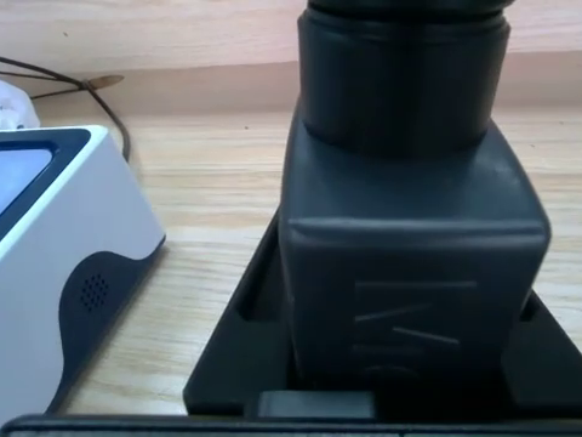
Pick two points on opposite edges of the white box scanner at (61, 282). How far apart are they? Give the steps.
Physical size ≈ 10.7 cm
Edges: (61, 129), (61, 402)
Size in the image = 402 - 129 = 273 px
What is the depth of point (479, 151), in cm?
6.6
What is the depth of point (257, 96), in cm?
36.4
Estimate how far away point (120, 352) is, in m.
0.161
